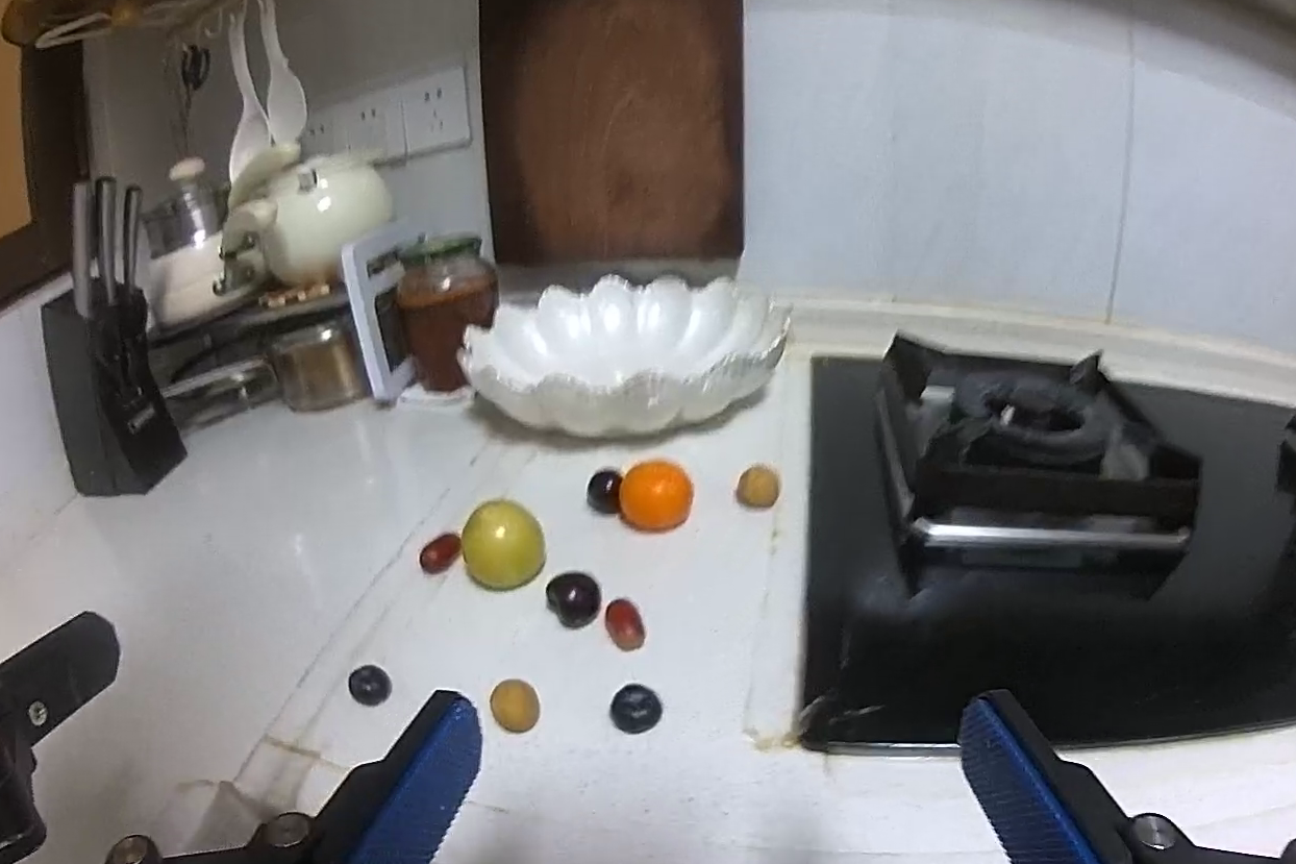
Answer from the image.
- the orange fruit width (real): 44mm.
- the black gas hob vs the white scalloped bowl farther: The white scalloped bowl.
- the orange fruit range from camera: 376mm.
